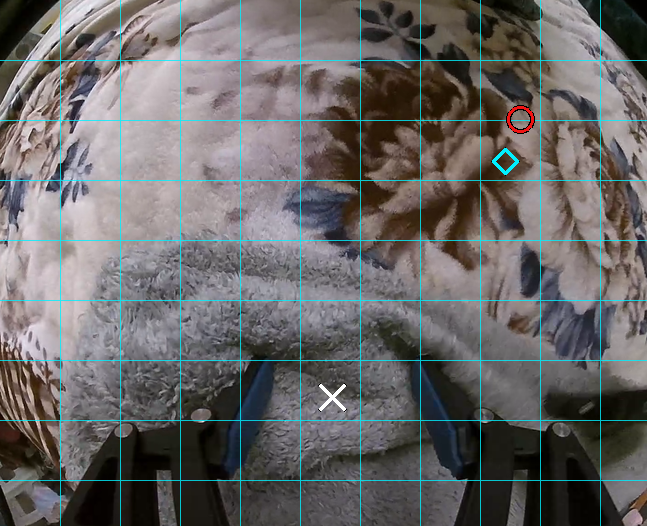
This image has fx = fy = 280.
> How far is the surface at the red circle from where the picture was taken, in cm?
14.7
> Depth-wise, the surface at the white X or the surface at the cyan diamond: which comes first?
surface at the white X
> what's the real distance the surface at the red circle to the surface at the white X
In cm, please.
21.8
